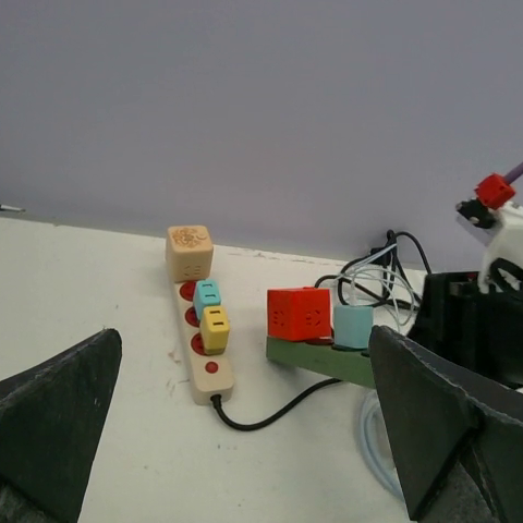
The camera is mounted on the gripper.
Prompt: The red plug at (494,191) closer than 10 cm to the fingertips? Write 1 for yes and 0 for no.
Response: 0

